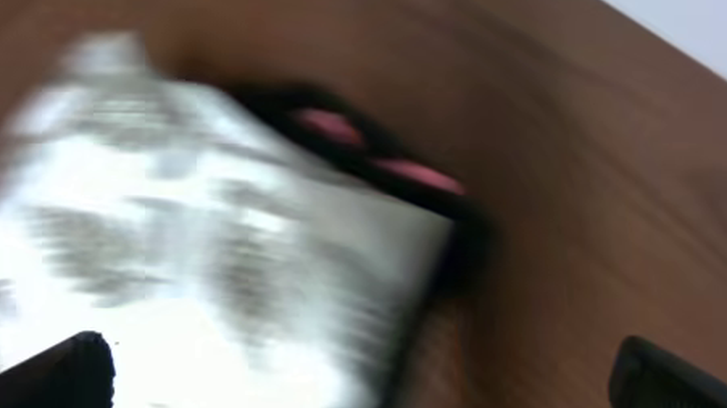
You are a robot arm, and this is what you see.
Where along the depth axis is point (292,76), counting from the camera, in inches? Roughly 16 inches.
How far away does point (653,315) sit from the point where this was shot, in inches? The camera is 15 inches from point (653,315).
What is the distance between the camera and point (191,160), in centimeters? The depth is 25 centimeters.
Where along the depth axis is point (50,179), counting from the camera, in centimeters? Estimated at 24 centimeters.
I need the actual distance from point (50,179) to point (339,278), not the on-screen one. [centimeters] Roughly 14 centimeters.
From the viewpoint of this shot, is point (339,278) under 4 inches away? nope
